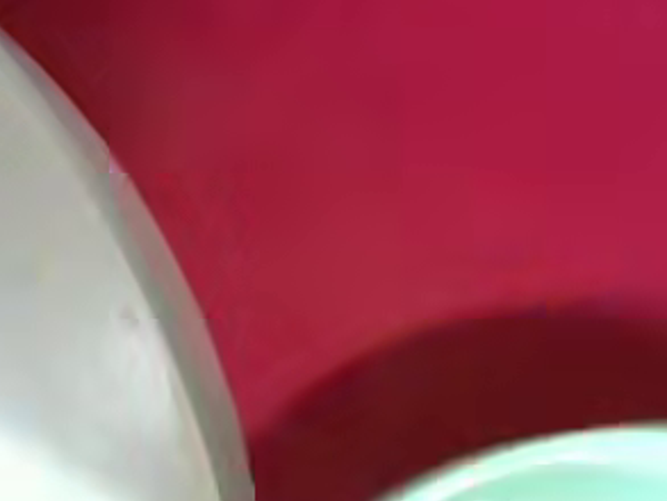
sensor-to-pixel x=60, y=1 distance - 13.4 cm
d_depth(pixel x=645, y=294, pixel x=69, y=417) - 3.1 cm
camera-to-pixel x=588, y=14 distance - 14.0 cm
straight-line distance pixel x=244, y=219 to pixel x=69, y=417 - 4.9 cm
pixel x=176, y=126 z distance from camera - 13.8 cm
